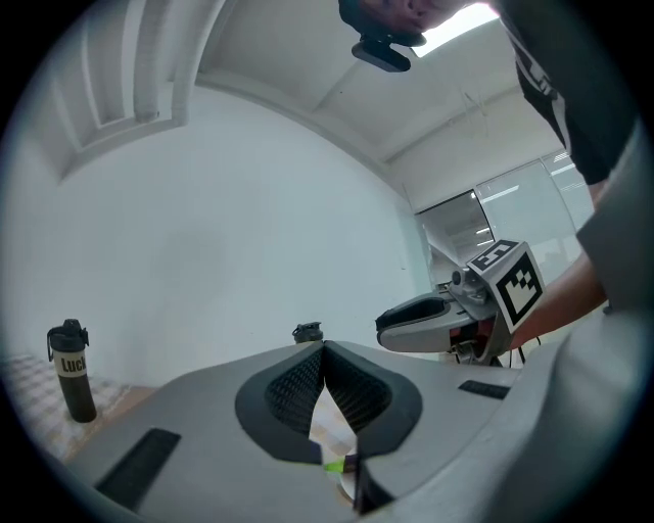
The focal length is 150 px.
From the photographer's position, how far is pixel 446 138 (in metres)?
1.818

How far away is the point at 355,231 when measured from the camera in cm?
107.4

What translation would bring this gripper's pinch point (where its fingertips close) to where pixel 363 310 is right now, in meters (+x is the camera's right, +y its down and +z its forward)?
(0.208, 0.249, 0.810)

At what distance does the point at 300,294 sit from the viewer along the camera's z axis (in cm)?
68.1

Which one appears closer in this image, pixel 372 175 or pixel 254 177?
pixel 254 177

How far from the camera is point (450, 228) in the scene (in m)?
3.512

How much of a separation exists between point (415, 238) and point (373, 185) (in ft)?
3.289

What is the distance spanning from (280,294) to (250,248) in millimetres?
226

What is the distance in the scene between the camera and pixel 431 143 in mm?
2011

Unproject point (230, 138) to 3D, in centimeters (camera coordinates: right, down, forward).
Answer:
(-53.2, -66.9, 61.6)

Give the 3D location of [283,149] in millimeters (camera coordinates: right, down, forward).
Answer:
(-289, -720, 839)

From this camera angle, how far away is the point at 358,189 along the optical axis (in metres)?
1.283

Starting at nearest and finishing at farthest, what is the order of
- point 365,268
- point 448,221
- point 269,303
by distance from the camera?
point 269,303, point 365,268, point 448,221

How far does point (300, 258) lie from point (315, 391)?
2.191 ft

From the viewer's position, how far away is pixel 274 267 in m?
0.635

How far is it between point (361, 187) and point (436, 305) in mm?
1383

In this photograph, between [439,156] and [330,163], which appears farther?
[439,156]

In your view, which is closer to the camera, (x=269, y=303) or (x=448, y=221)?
(x=269, y=303)

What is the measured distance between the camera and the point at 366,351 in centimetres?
8.5

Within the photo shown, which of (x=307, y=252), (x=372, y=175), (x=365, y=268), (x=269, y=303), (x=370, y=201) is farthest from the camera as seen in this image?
(x=372, y=175)

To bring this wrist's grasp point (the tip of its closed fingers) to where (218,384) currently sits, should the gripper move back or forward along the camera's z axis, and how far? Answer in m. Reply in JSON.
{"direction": "back", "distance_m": 0.065}

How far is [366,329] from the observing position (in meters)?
0.894

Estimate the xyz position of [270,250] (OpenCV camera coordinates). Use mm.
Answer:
(-252, -47, 641)

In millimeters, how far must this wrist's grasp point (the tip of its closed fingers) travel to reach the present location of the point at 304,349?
31

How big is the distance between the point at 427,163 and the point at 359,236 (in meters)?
2.372

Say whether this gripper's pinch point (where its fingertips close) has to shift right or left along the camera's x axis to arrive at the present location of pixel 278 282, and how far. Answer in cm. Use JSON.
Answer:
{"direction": "left", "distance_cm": 21.9}

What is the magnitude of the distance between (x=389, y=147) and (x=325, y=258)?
8.440 feet
